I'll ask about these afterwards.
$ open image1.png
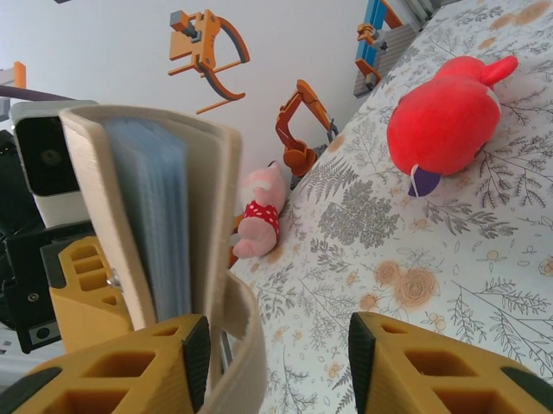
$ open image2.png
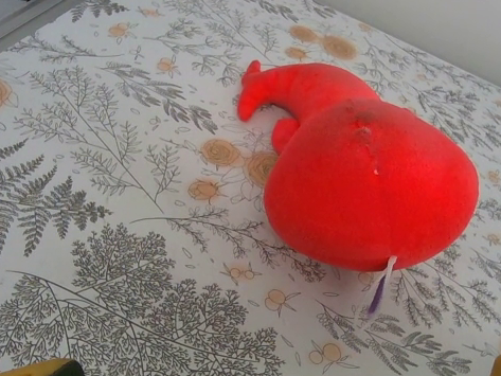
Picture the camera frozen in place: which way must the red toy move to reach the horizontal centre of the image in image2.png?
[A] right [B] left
B
